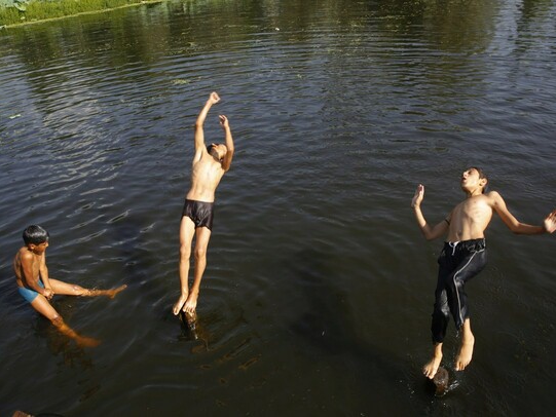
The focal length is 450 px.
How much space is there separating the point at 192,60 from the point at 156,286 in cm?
1996

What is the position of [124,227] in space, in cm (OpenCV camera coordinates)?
(-374, 46, 1089)

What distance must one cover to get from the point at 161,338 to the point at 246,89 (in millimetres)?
14448

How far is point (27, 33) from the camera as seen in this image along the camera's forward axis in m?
38.9

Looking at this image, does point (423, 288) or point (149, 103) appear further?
point (149, 103)

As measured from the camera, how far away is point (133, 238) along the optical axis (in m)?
10.4

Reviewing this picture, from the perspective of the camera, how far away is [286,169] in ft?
42.5

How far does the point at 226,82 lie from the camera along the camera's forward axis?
2125cm

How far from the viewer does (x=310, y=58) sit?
23.9 m

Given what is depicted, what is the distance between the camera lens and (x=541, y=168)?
12.0 metres

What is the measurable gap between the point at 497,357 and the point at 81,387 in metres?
6.33

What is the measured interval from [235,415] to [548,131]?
12980 mm

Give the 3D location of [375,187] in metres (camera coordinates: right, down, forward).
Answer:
(2.55, -0.55, 11.72)

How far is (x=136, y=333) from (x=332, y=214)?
5.28 metres

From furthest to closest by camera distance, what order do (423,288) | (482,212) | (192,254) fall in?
(192,254) → (423,288) → (482,212)

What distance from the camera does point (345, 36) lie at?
27.9 m

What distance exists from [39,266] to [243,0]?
164ft

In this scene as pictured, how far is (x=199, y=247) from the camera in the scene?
783 centimetres

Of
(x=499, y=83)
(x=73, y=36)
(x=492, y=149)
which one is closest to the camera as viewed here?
(x=492, y=149)

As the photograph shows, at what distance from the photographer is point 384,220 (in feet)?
34.1

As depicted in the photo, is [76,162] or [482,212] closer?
[482,212]

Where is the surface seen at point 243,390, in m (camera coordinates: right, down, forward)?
(-0.51, 2.66, 6.52)

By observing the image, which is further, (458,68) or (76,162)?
(458,68)
